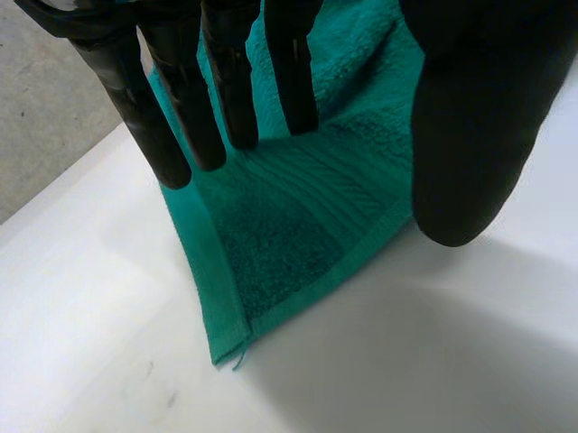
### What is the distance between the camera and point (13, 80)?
53.3 centimeters

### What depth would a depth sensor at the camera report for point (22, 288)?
29.1 centimeters

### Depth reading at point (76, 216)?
36.0 centimeters

